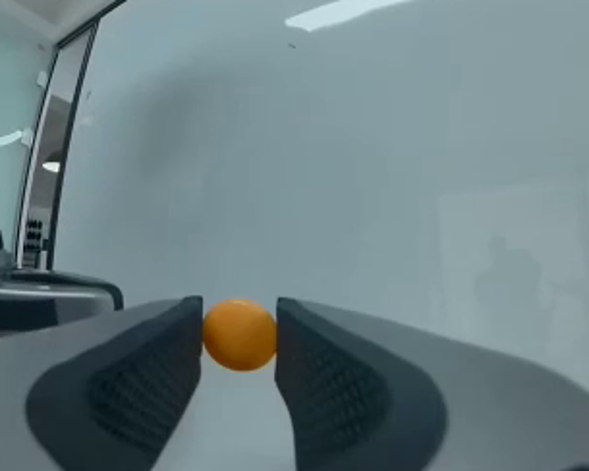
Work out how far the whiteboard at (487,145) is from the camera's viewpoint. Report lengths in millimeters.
211 millimeters.

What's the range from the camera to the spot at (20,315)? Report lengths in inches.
5.2 inches.

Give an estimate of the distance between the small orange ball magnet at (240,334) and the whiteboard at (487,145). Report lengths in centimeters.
22.5 centimeters.

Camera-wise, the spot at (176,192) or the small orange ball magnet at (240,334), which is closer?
The small orange ball magnet at (240,334).

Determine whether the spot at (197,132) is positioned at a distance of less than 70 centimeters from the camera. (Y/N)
Y.

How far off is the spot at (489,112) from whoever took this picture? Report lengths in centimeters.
20.8 centimeters.

